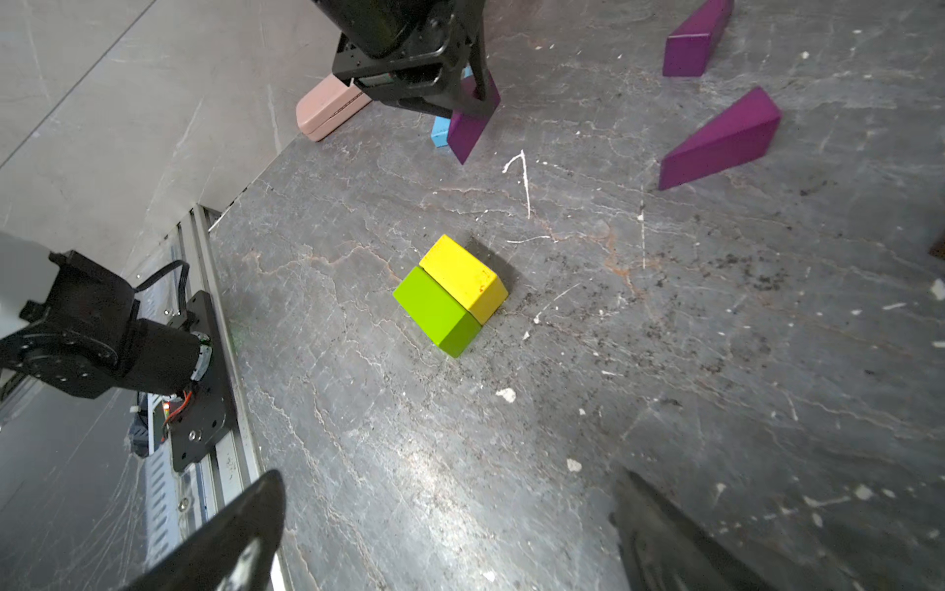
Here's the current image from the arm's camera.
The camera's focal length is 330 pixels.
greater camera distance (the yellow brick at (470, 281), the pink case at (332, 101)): pink case
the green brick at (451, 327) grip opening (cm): 3
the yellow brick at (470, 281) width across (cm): 3
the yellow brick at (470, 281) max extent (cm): 7
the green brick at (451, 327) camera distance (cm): 22
